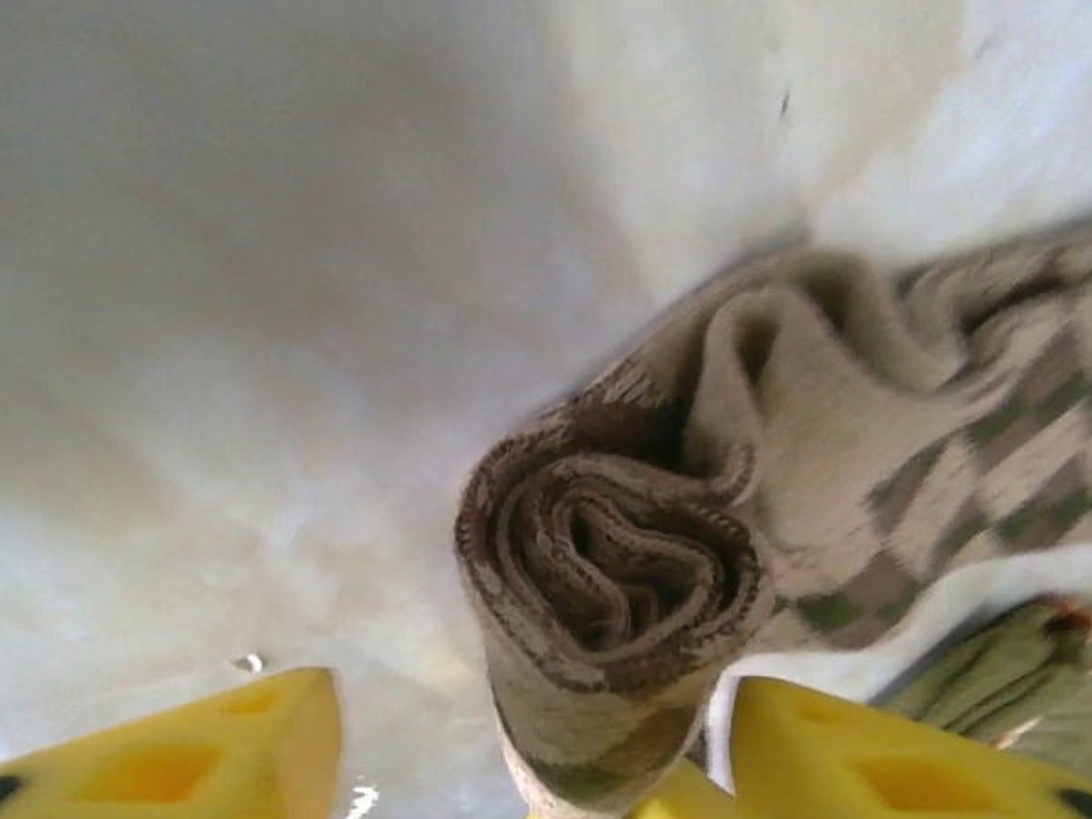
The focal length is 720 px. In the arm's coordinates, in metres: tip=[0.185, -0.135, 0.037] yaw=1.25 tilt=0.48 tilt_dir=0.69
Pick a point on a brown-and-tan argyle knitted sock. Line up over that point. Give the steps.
Brown-and-tan argyle knitted sock: at (823, 438)
Going straight down, the gripper lands at: (463, 559)
Gap right in the picture ≈ 0.053 m
Gap up in the picture ≈ 0.018 m
Picture right, in the arm's axes = (cos(yaw), sin(yaw)) = (cos(1.25), sin(1.25)) = (0.315, 0.949)
Picture up, in the arm's axes = (-sin(yaw), cos(yaw)) = (-0.949, 0.315)
Move = gap right * picture right + gap up * picture up = 0.053 * (0.315, 0.949) + 0.018 * (-0.949, 0.315) = (0.000, 0.056) m
Goal = tip + move = (0.185, -0.135) + (0.000, 0.056) = (0.185, -0.079) m
Length of the move = sqrt(0.000^2 + 0.056^2) = 0.056 m
Lined up before moving (within 0.02 m)? 0.056 >= 0.02, so no
